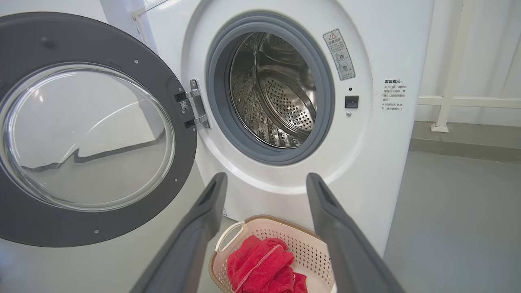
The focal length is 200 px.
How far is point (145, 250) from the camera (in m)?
0.671
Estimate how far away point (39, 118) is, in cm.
33.1
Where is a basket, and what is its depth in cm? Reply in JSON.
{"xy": [263, 226], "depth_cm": 55.9}
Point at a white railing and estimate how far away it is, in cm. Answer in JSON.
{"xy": [445, 101], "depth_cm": 83.4}
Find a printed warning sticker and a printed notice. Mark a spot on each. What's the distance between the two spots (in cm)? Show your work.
Printed warning sticker: at (333, 39), depth ≈ 31.0 cm
Printed notice: at (393, 97), depth ≈ 28.9 cm
Gap across the image ≈ 12.5 cm
Depth gap = 31.0 − 28.9 = 2.1 cm
Total distance = √(gap across the image² + depth gap²) = √(12.5² + 2.1²) = 12.7 cm
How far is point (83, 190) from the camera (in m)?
0.404
